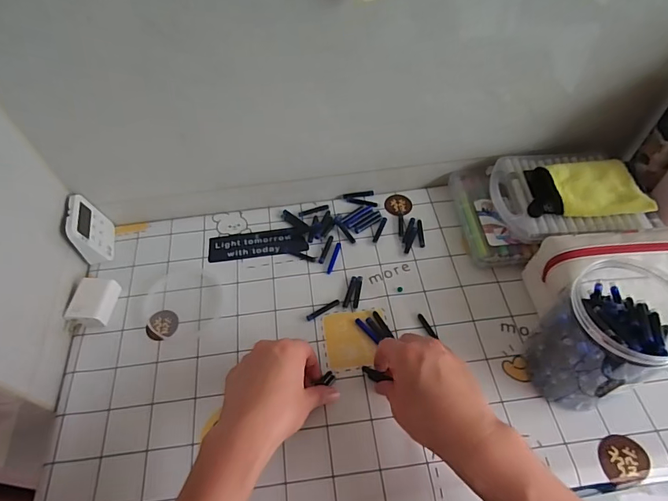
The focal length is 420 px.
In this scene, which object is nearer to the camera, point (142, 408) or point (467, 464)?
point (467, 464)

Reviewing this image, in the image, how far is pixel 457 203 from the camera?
61.1 centimetres

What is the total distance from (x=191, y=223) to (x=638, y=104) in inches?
25.54

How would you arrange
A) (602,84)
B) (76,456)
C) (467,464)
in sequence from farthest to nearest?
(602,84) > (76,456) > (467,464)

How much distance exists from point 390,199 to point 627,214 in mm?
311

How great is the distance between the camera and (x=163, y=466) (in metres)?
0.436

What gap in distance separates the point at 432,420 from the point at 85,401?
38.6 cm

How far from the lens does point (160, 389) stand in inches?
19.00

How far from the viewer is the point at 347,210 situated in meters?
0.627

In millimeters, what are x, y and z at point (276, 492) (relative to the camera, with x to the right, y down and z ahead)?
(-58, 242, 419)

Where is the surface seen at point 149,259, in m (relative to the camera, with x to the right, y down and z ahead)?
(-0.262, 0.012, 0.590)

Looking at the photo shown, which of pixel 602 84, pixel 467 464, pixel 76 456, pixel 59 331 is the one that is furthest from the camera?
pixel 602 84

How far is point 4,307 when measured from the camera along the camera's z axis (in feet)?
1.416

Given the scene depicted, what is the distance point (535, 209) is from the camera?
551mm

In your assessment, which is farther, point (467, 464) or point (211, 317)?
point (211, 317)

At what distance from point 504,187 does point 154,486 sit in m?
0.563

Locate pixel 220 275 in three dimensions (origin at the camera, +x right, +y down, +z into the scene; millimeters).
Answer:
(-156, 34, 571)

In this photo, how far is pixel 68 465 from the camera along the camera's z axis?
434 millimetres

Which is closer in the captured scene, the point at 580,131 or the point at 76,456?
the point at 76,456

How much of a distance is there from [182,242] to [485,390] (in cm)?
44.7

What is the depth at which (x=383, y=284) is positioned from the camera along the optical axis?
556 millimetres

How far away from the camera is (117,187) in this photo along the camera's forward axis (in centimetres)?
59.0

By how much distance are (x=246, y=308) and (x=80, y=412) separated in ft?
0.709
